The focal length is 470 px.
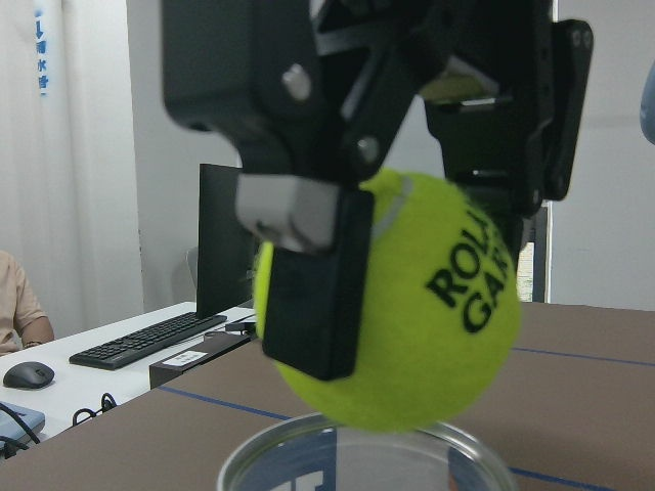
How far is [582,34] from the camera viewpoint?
14.9cm

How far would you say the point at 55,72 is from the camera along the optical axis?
2.176 meters

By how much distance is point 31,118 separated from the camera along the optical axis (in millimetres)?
2191

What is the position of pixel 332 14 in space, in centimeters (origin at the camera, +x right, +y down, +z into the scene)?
(0.1, -5.0, 10.1)

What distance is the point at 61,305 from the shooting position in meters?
2.343

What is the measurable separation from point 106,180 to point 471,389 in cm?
239.8

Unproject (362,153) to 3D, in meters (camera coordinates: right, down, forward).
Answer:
(0.007, -0.018, 0.093)

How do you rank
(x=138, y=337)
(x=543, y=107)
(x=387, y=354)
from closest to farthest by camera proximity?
(x=387, y=354) → (x=543, y=107) → (x=138, y=337)

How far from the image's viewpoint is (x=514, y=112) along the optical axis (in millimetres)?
140

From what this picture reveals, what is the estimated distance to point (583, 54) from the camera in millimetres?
151

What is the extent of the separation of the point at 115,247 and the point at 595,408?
2.146 m

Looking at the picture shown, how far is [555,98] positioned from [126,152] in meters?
2.287

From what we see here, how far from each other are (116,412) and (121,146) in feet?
5.979

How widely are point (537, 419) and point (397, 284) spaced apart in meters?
0.578

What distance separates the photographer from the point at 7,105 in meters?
2.149

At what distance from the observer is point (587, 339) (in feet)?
2.937

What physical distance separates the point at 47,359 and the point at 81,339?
156 millimetres

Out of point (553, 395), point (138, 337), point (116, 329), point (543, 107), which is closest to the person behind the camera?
point (543, 107)

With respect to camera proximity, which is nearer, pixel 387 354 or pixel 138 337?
pixel 387 354

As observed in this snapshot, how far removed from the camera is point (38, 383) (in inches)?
37.56

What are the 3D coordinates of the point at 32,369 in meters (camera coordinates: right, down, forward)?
(-0.611, 0.253, 0.980)

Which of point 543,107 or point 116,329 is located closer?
point 543,107
